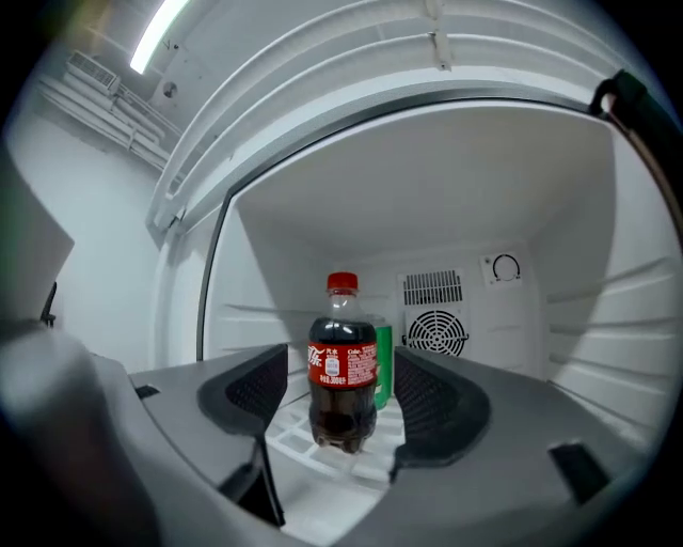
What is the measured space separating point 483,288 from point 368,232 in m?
0.193

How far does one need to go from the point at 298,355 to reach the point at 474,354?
0.798 feet

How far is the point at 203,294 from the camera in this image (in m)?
0.123

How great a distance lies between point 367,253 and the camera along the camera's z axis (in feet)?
0.838

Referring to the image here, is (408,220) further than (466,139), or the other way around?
(408,220)

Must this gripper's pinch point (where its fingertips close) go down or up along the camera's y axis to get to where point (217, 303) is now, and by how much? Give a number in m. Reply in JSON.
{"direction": "up", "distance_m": 0.023}

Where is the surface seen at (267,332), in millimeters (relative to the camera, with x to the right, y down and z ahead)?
(-82, 69, 160)

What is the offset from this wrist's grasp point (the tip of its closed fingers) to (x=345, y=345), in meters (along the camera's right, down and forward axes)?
(0.009, 0.005, 0.009)

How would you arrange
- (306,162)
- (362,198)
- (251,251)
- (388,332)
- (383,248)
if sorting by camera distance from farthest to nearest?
(383,248)
(388,332)
(251,251)
(362,198)
(306,162)

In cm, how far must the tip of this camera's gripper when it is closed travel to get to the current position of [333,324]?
2.3

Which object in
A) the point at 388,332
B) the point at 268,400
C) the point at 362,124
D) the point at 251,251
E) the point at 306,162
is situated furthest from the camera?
the point at 388,332

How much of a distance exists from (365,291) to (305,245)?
12.8cm

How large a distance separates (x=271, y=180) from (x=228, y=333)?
14.3cm

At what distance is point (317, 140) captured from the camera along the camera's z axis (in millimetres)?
98

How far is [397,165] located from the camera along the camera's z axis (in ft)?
0.330

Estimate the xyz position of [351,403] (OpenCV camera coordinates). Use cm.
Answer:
(0.7, 10.4, 10.5)

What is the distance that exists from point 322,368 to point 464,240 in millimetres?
233

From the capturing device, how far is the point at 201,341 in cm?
11.1

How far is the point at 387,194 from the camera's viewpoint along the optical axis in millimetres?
129

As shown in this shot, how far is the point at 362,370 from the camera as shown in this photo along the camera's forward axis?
11.3 cm

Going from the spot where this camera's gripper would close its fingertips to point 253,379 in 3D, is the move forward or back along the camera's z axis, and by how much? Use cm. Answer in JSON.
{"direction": "back", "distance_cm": 5.2}

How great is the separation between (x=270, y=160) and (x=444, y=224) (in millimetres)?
190

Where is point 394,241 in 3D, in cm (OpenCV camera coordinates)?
(7.1, -3.8, 21.1)

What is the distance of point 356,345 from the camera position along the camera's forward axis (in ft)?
0.384

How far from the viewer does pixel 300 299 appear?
8.12 inches

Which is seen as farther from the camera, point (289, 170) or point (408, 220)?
point (408, 220)

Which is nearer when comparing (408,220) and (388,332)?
(408,220)
